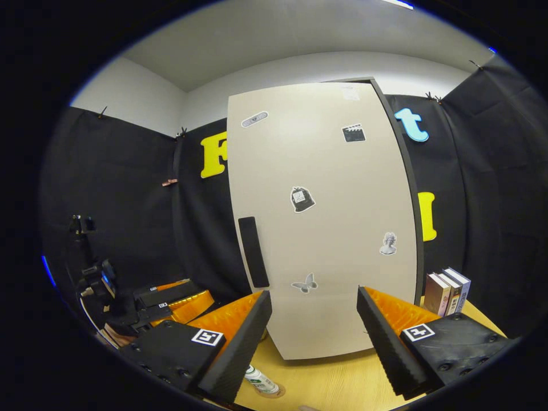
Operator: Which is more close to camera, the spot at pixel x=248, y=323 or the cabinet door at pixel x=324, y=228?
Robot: spot at pixel x=248, y=323
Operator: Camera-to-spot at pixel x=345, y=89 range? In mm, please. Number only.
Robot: 362
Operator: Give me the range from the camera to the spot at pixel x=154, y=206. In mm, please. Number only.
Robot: 1005
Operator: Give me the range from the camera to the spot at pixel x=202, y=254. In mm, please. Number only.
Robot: 1055
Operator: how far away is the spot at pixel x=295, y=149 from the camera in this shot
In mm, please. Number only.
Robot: 377
